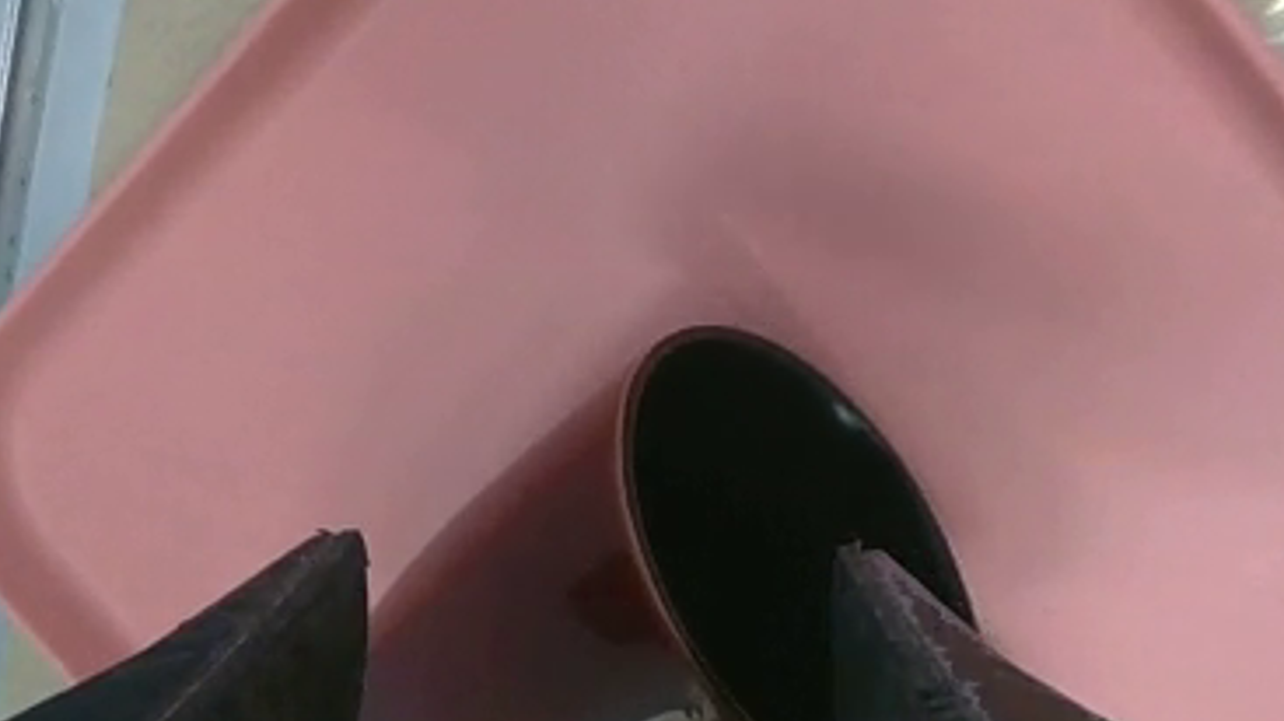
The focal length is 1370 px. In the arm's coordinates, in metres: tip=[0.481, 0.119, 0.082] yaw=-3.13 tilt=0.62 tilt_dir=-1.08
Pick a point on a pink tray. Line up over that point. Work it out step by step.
Pink tray: pixel (764, 8)
Where the gripper would land: (598, 561)
Offset right in the image ≈ 0.002 m
Offset up in the image ≈ 0.055 m
Image right, in the arm's axes = (cos(yaw), sin(yaw)) = (cos(-3.13), sin(-3.13)) = (-1.000, -0.012)
Image up, in the arm's axes = (-sin(yaw), cos(yaw)) = (0.012, -1.000)
Move = offset right × image right + offset up × image up = 0.002 × (-1.000, -0.012) + 0.055 × (0.012, -1.000) = (-0.001, -0.055) m
Goal = tip + move = (0.481, 0.119) + (-0.001, -0.055) = (0.480, 0.064) m
Distance to move = √((-0.001)² + (-0.055)²) = 0.055 m
Lined up before moving (within 0.02 m)? 0.055 ≥ 0.02, so no
